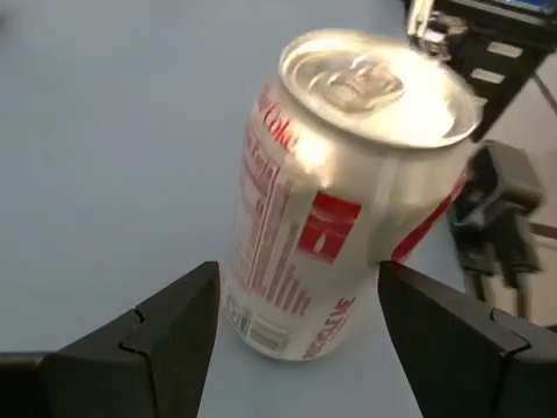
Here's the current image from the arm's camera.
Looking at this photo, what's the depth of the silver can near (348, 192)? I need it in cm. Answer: 10.2
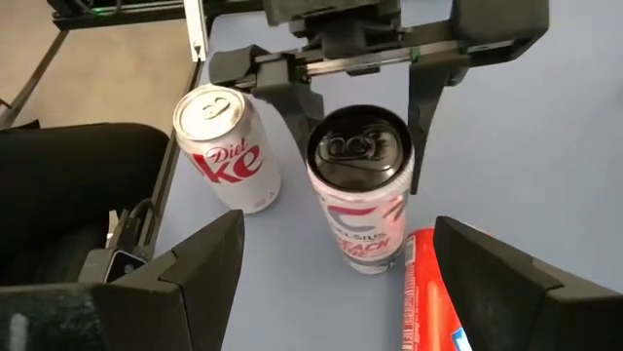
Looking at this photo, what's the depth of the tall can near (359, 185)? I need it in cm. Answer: 16.3
